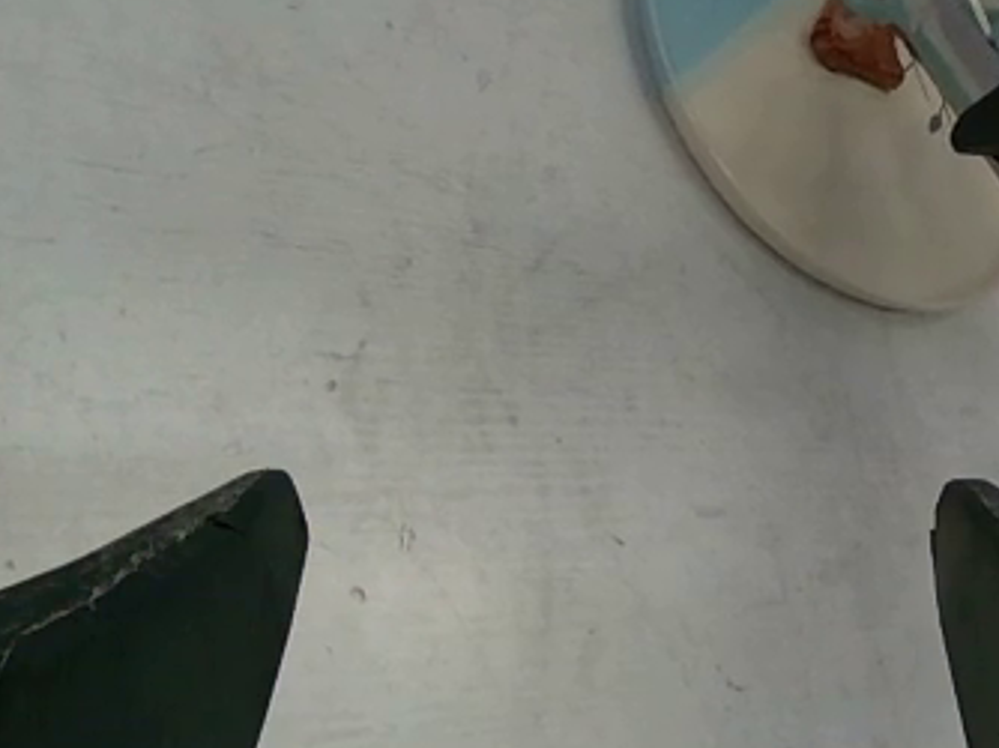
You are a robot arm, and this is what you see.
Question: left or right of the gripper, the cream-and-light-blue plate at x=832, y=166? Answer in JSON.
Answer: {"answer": "right"}

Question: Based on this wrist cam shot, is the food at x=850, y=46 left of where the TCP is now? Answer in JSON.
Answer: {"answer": false}

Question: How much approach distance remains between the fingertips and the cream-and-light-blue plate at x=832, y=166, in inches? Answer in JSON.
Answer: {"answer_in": 10.3}

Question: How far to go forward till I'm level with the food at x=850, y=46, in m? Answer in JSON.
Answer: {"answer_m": 0.310}

